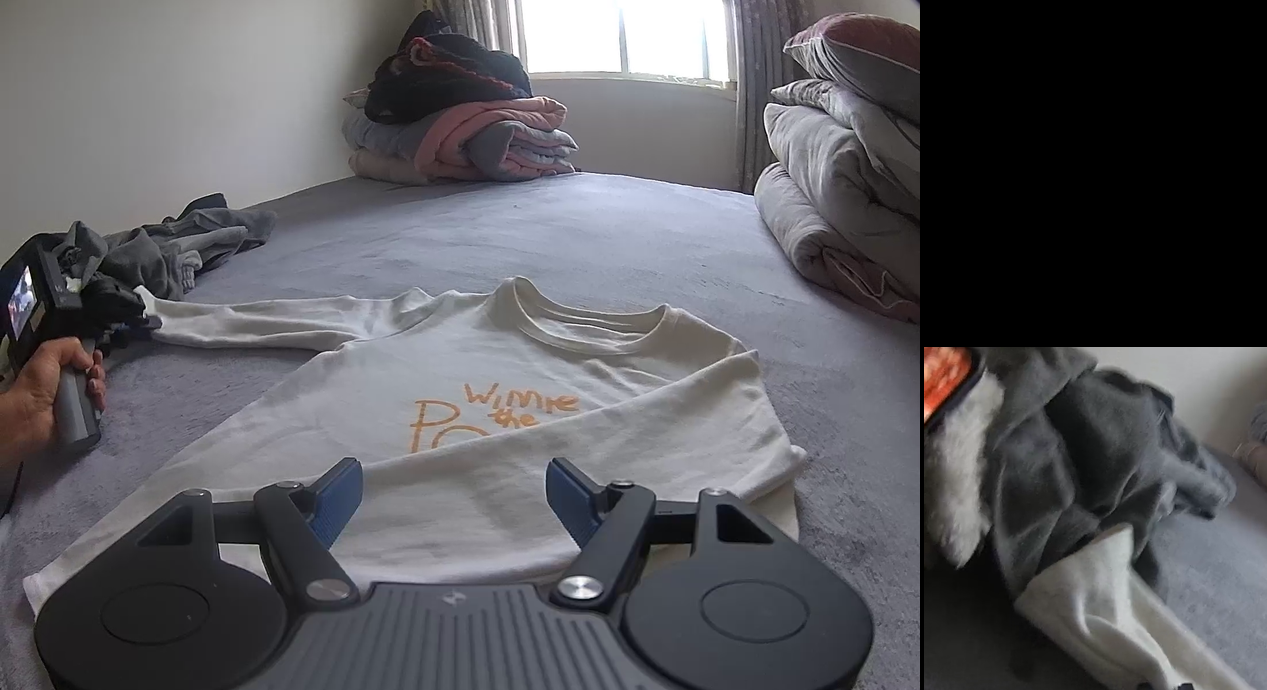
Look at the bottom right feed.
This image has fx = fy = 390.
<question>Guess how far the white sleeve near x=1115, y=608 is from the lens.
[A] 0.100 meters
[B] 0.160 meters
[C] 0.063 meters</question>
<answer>[B]</answer>
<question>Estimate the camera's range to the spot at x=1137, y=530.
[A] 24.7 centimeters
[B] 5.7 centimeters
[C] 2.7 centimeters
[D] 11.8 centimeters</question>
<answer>[A]</answer>
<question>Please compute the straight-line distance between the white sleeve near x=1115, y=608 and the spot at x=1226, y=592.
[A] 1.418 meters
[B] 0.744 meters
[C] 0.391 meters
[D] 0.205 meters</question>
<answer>[D]</answer>
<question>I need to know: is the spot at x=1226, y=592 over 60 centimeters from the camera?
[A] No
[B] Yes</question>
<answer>[A]</answer>
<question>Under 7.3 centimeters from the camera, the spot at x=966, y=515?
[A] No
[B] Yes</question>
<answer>[A]</answer>
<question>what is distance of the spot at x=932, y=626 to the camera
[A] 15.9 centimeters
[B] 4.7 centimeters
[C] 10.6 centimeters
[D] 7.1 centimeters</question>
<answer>[A]</answer>
